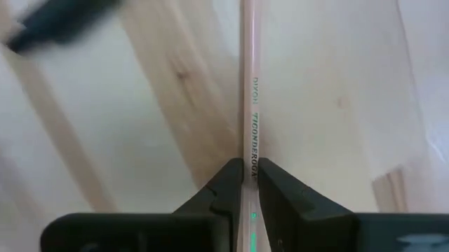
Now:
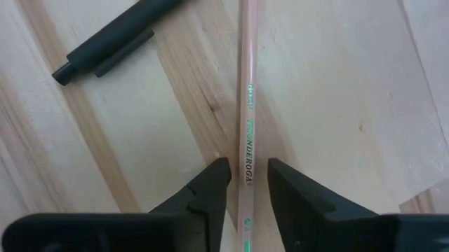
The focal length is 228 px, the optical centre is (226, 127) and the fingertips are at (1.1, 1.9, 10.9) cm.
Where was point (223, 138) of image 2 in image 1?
[192, 109]
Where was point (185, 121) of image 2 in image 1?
[151, 93]
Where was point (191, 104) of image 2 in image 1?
[158, 75]
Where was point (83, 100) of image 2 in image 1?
[34, 71]
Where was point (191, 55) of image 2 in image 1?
[157, 16]
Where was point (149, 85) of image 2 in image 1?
[111, 52]
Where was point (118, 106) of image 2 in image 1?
[76, 78]
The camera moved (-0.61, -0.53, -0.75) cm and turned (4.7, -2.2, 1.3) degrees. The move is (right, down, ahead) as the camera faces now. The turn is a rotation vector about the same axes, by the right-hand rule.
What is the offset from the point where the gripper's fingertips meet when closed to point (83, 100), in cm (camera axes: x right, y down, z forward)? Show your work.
Match in image 1: (34, 71)
Lens distortion: small
Without the rotation = (34, 71) rotated by (-4.7, 2.2, -1.3) degrees = (50, 96)
Parallax in x = 50 - 83 = -33 px
Pixels from centre = 50 - 226 = -176 px
Depth = (focal length * move right - pixels from centre * move ahead) / parallax = (228 * (-0.61) - (-176) * (-0.75)) / (-33) = (-139.08 - 132) / (-33) = -271.08 / (-33) = 8.2 cm
Right of the camera = (x - centre x) * depth / focal length = (83 - 226) * 8.2 / 228 = -5.1 cm
Down from the camera = (y - centre y) * depth / focal length = (100 - 127) * 8.2 / 228 = -1.0 cm
Offset = (right, down, depth) - fingertips = (-5.1, -1.0, 8.2) - (1.1, 1.9, 10.9) = (-6.2, -2.9, -2.7) cm
Between the fingers? no
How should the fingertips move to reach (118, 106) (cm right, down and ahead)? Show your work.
Match in image 1: (76, 78)
Lens distortion: small
Without the rotation = (76, 78) rotated by (-4.7, 2.2, -1.3) degrees = (89, 101)
Parallax in x = 89 - 118 = -29 px
Pixels from centre = 89 - 226 = -137 px
Depth = (focal length * move right - pixels from centre * move ahead) / parallax = (228 * (-0.61) - (-137) * (-0.75)) / (-29) = (-139.08 - 102.75) / (-29) = -241.83 / (-29) = 8.3 cm
Right of the camera = (x - centre x) * depth / focal length = (118 - 226) * 8.3 / 228 = -3.9 cm
Down from the camera = (y - centre y) * depth / focal length = (106 - 127) * 8.3 / 228 = -0.8 cm
Offset = (right, down, depth) - fingertips = (-3.9, -0.8, 8.3) - (1.1, 1.9, 10.9) = (-5.0, -2.7, -2.6) cm
Between the fingers? no
